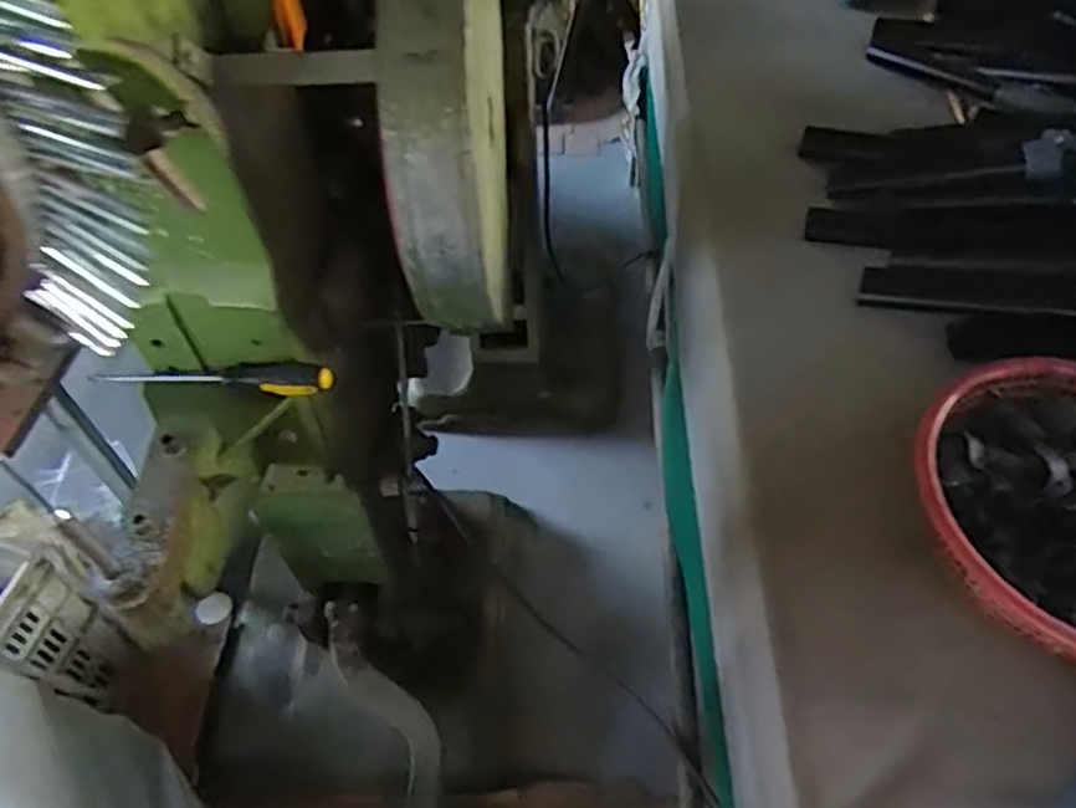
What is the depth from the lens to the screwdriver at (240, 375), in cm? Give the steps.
Edge pixels: (93, 378), (334, 378)
True size across the view ~ 24.5 cm
Size in pixels = 334 - 93 = 241 px
Focal length ~ 770 px
Depth = focal length * true size / size in pixels = 770 * 24.5 / 241 = 78.3 cm
